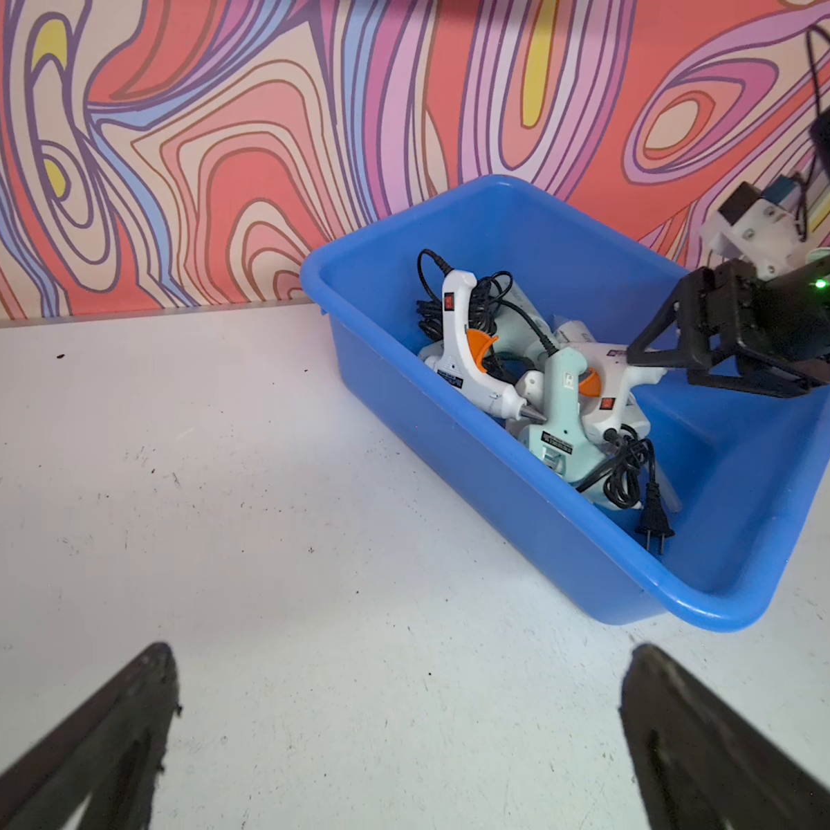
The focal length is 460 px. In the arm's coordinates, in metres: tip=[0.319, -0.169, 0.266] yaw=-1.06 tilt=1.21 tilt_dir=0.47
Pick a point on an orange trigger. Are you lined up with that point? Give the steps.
Orange trigger: pixel (591, 386)
Spot straight below the gripper: (351, 796)
Offset right in the picture ≈ 0.201 m
Offset up in the picture ≈ 0.274 m
Picture right, in the arm's axes = (cos(yaw), sin(yaw)) = (cos(-1.06), sin(-1.06)) = (0.489, -0.872)
Picture up, in the arm's axes = (-sin(yaw), cos(yaw)) = (0.872, 0.489)
Move = offset right · picture right + offset up · picture up = 0.201 · (0.489, -0.872) + 0.274 · (0.872, 0.489) = (0.337, -0.041) m
Target = tip + move = (0.319, -0.169) + (0.337, -0.041) = (0.656, -0.210) m
Distance to move = √(0.337² + (-0.041)²) = 0.339 m
Lined up (within 0.02 m)? 0.339 ≥ 0.02, so no
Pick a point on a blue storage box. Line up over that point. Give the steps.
Blue storage box: pixel (486, 496)
Spot straight below the gripper: (351, 796)
Offset right in the picture ≈ 0.096 m
Offset up in the picture ≈ 0.177 m
Picture right, in the arm's axes = (cos(yaw), sin(yaw)) = (cos(-1.06), sin(-1.06)) = (0.489, -0.872)
Picture up, in the arm's axes = (-sin(yaw), cos(yaw)) = (0.872, 0.489)
Move = offset right · picture right + offset up · picture up = 0.096 · (0.489, -0.872) + 0.177 · (0.872, 0.489) = (0.201, 0.003) m
Target = tip + move = (0.319, -0.169) + (0.201, 0.003) = (0.520, -0.166) m
Distance to move = √(0.201² + 0.003²) = 0.201 m
Lined up to begin with (within 0.02 m)? 0.201 ≥ 0.02, so no
